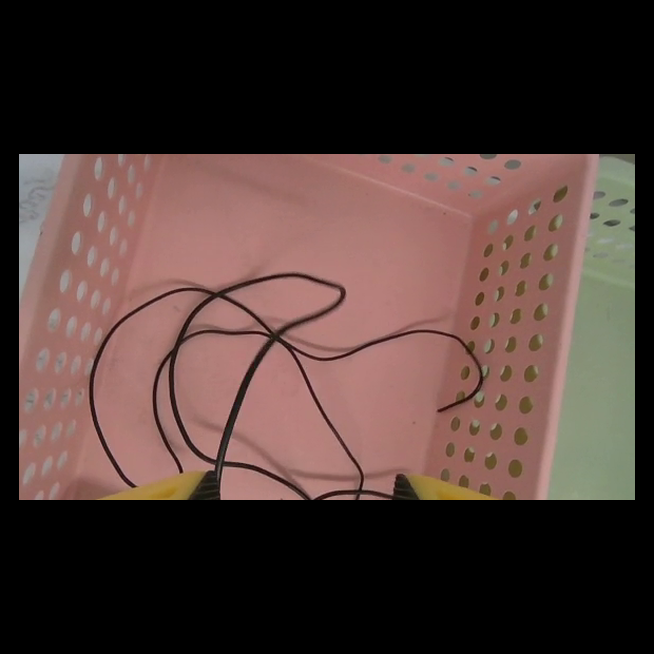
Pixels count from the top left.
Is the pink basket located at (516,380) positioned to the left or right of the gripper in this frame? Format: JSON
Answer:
{"result": "right"}
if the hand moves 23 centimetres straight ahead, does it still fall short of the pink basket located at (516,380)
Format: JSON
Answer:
{"result": false}
